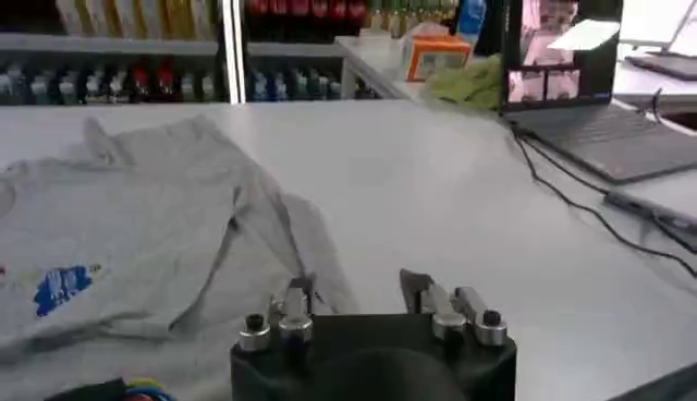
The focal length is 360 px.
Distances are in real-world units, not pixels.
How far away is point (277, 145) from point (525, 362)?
0.402 meters

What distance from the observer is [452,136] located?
61.8 cm

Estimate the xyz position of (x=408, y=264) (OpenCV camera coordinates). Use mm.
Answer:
(55, 55, 351)

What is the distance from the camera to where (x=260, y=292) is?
303 mm

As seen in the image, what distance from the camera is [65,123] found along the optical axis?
504mm

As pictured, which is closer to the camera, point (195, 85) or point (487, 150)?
point (487, 150)

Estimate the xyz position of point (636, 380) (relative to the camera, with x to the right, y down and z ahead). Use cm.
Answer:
(21.6, 13.2, 27.2)

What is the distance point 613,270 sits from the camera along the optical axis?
0.375m

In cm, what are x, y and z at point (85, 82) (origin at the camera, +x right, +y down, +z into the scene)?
(-93.1, -43.4, 124.1)

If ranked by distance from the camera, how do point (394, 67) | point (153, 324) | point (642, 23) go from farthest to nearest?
1. point (642, 23)
2. point (394, 67)
3. point (153, 324)

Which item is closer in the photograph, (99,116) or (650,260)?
(650,260)

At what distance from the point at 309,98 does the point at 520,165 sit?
1046 millimetres

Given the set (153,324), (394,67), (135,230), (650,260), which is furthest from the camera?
(394,67)

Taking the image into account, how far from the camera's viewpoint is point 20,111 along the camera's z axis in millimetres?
516

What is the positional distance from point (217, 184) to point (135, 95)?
1.067m

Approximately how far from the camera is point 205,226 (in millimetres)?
362

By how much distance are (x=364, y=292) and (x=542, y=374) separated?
15.0cm

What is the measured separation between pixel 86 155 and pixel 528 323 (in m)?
0.529

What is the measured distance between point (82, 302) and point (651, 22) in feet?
10.655

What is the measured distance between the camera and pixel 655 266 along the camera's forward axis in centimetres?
38.7

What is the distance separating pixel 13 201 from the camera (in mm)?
360

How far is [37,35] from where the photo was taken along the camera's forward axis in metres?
1.048

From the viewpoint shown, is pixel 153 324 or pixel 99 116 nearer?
pixel 153 324
